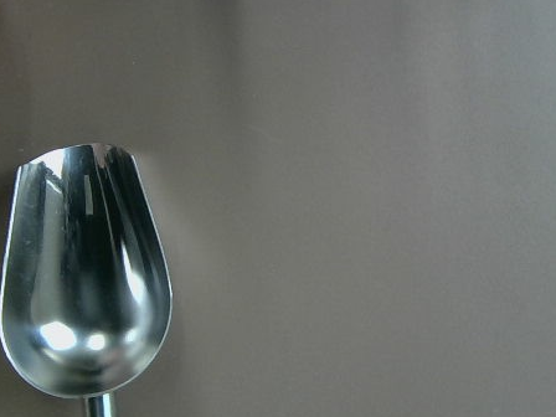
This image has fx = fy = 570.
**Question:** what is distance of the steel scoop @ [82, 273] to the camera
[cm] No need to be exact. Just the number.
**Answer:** 34

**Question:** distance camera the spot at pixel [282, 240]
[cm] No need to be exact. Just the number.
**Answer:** 37

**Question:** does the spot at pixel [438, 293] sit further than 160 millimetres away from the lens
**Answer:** Yes.

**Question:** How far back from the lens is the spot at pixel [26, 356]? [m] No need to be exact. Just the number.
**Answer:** 0.33

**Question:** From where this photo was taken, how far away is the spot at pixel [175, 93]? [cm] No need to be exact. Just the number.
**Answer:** 36

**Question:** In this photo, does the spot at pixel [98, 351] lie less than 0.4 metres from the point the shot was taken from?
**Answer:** Yes.

